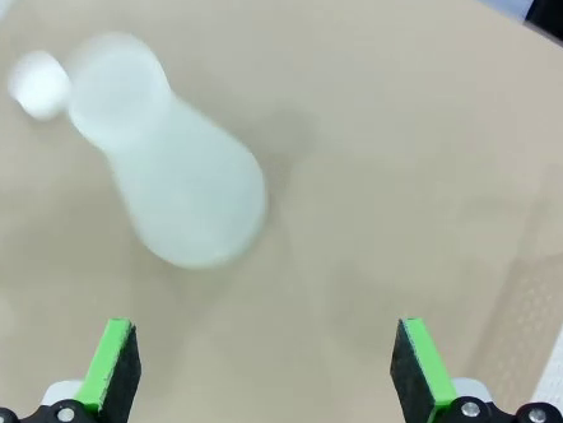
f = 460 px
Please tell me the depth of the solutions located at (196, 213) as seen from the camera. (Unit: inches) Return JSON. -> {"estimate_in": 10.9}
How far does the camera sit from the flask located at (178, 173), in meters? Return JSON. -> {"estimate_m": 0.241}
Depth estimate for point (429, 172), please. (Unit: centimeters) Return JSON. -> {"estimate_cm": 34.2}
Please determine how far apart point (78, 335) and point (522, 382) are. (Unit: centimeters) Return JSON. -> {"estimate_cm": 34.1}
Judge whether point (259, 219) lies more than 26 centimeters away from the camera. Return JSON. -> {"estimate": true}
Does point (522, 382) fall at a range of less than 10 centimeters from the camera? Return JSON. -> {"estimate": false}
